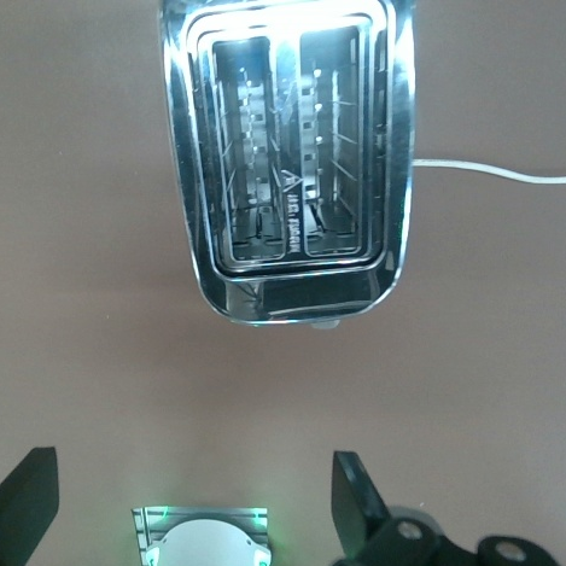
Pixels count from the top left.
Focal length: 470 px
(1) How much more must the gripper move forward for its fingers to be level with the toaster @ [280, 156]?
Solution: 0.152 m.
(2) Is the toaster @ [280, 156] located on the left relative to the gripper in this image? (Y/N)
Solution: N
